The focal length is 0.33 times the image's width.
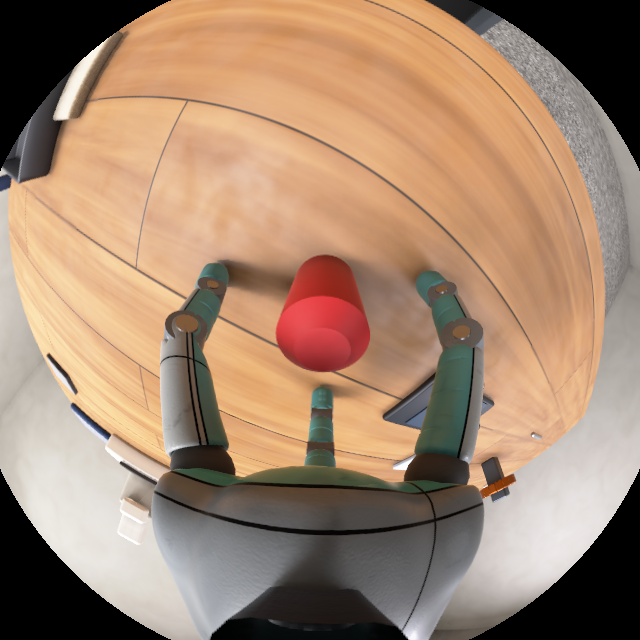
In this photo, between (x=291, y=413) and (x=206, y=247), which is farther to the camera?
(x=291, y=413)

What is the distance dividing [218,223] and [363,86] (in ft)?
0.381

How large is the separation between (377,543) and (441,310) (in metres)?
0.088

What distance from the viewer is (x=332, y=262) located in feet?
0.345

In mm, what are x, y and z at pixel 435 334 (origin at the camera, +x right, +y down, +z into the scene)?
(87, 11, 144)

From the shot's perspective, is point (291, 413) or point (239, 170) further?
point (291, 413)

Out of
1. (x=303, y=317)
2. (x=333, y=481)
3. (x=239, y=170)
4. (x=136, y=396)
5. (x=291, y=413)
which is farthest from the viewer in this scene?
(x=136, y=396)

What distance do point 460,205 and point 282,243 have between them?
11.0 cm

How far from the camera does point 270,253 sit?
0.117 meters

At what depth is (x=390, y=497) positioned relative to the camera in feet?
0.075

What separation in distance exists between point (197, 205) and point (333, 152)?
0.275ft

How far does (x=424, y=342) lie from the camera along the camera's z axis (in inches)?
5.82

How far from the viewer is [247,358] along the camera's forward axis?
0.533ft

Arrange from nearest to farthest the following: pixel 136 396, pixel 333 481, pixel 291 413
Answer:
pixel 333 481
pixel 291 413
pixel 136 396

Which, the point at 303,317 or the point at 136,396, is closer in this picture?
the point at 303,317

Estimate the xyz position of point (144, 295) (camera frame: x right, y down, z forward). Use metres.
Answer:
(-0.146, -0.020, 0.134)

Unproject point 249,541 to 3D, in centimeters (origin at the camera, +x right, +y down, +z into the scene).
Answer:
(-0.9, 2.8, 1.5)

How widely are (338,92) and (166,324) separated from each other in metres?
0.138

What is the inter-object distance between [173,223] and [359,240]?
119 millimetres

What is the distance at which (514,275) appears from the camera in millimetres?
113

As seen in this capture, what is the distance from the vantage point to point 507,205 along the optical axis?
0.287ft

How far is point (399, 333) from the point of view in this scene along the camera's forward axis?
14.4cm

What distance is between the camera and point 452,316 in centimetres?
7.5
